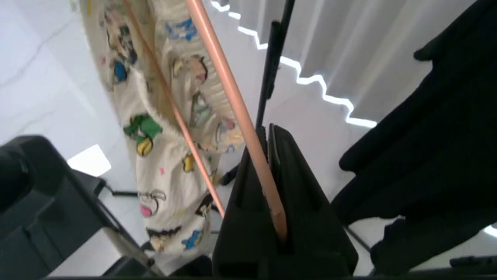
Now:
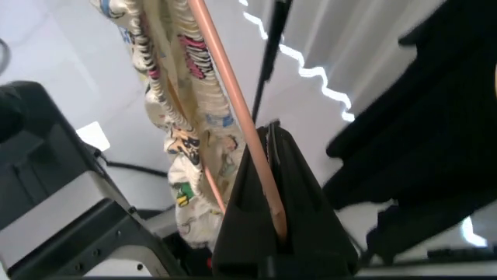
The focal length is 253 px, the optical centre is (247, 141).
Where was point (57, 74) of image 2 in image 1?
[55, 105]
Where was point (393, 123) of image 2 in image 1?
[406, 137]
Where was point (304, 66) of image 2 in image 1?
[302, 74]
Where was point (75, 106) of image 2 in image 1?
[77, 136]
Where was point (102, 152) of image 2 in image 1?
[107, 180]
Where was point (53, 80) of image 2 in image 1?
[52, 111]
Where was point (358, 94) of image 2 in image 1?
[361, 98]
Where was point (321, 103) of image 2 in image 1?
[322, 110]
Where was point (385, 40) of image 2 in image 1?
[383, 44]
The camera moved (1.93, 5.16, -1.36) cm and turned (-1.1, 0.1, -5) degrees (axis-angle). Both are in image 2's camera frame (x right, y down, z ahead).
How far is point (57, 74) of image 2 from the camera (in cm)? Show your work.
Match in image 1: (55, 105)
Lens distortion: small
Corrected for the turn = (55, 105) rotated by (1.1, -0.1, 5) degrees = (58, 83)
Shift in y = 83 - 74 = 9 px, too small to triangulate
Depth by eye: about 127.7 cm
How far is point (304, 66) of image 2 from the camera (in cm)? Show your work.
Match in image 1: (302, 74)
Lens distortion: small
Corrected for the turn = (302, 74) rotated by (1.1, -0.1, 5) degrees = (308, 74)
Shift in y = 74 - 66 = 8 px, too small to triangulate
Depth by eye: about 151.7 cm
